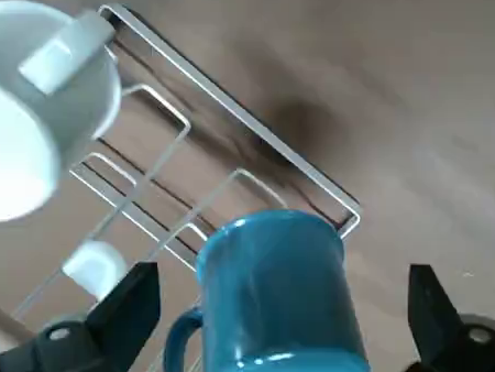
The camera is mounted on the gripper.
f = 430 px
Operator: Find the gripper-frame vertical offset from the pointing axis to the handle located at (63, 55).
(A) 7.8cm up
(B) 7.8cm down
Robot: (A)
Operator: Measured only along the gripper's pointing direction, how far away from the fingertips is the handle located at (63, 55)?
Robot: 0.7cm
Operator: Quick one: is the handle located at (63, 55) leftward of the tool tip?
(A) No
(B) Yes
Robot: (B)
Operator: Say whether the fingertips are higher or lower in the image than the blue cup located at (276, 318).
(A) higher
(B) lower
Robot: (A)
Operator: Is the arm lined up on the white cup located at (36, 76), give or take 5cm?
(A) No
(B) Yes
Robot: (A)
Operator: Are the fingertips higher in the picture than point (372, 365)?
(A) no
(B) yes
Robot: (B)
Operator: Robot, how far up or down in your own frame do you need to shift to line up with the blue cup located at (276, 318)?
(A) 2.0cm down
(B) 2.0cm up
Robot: (A)
